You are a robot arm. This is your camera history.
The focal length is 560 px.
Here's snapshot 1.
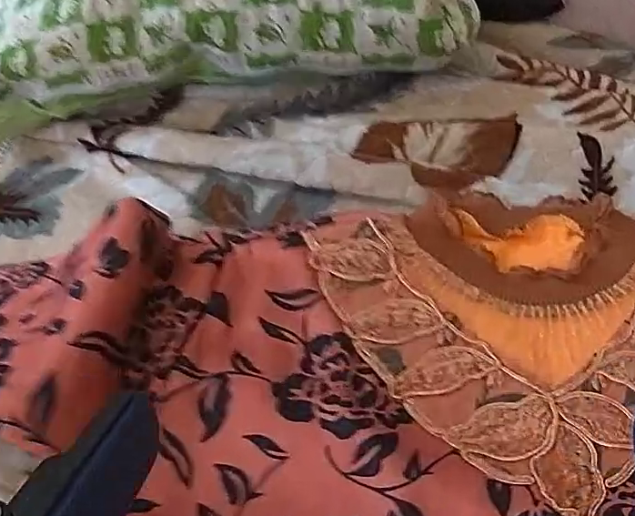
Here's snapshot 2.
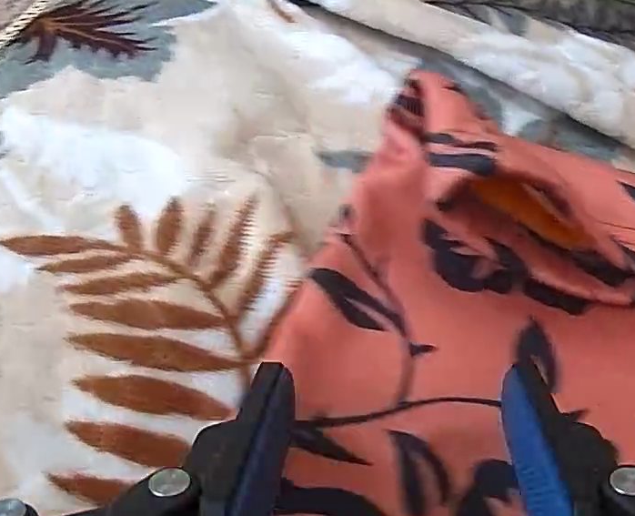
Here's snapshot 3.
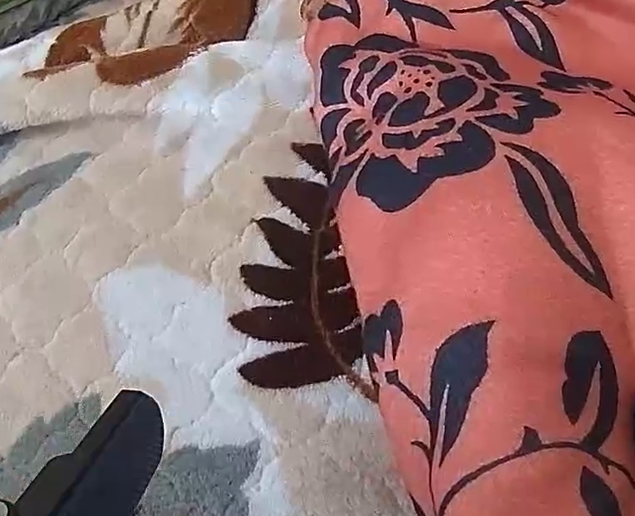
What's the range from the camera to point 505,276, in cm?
10.2 cm
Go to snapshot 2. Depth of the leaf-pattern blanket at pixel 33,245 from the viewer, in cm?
20.4 cm
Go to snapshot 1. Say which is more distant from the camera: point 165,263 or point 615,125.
point 615,125
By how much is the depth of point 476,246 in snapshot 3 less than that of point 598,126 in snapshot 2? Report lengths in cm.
13.1 cm
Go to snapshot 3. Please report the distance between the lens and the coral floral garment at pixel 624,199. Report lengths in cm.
10.3 cm
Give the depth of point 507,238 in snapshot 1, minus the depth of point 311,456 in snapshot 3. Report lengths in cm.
20.7 cm
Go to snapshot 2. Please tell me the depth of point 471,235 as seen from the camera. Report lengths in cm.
16.5 cm
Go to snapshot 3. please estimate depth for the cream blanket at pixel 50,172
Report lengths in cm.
22.8 cm
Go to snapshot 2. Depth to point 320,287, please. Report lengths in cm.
15.1 cm
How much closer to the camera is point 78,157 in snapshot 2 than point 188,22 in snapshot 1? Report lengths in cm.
19.0 cm
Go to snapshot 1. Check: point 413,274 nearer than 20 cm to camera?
nope
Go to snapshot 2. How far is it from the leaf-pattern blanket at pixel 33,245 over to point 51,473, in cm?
9.4 cm
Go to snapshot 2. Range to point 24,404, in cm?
16.2 cm
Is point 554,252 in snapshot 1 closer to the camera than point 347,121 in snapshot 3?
nope
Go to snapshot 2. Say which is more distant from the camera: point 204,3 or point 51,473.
point 204,3
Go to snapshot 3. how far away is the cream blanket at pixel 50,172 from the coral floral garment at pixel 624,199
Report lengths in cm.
22.4 cm
